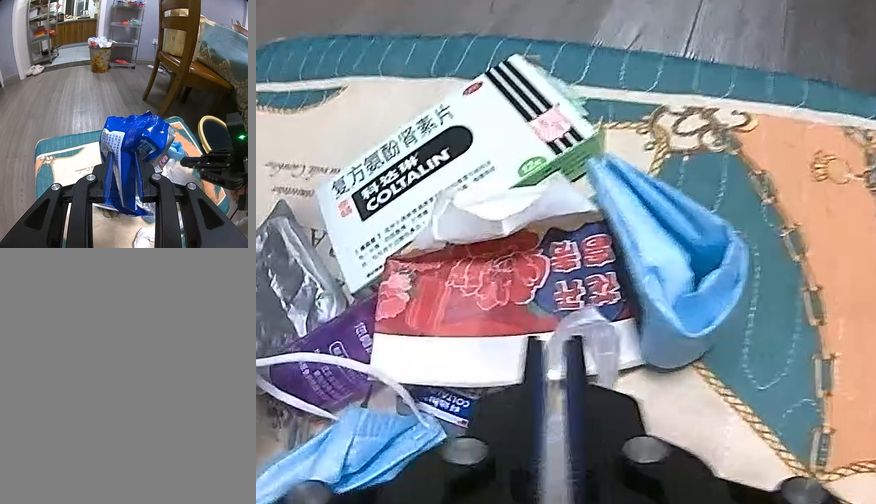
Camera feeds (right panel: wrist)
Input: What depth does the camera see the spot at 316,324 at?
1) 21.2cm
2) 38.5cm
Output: 1)
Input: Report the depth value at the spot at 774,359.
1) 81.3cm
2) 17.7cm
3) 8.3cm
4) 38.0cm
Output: 2)
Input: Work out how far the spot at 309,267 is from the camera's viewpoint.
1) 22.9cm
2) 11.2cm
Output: 1)
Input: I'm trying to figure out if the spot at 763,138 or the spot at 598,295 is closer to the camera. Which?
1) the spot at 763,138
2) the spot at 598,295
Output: 2)
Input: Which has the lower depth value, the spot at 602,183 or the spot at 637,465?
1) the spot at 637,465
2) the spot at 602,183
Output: 1)
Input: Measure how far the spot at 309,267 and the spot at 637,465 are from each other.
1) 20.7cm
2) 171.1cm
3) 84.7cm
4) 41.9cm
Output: 1)
